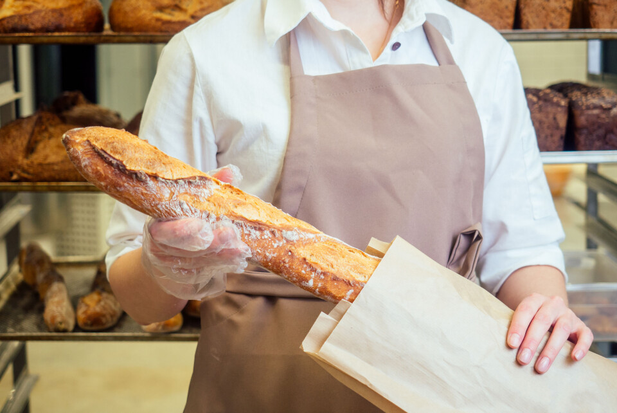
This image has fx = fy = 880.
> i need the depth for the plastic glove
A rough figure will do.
0.89 metres.
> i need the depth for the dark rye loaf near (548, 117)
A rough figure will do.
1.65 metres.
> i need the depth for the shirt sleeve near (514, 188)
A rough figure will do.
1.12 metres.
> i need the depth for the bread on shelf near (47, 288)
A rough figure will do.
1.78 metres.
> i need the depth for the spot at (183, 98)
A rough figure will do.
1.06 metres.
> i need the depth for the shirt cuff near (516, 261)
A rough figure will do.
1.12 metres.
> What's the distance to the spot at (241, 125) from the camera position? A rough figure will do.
1.04 metres.
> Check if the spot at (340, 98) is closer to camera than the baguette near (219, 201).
Nope.
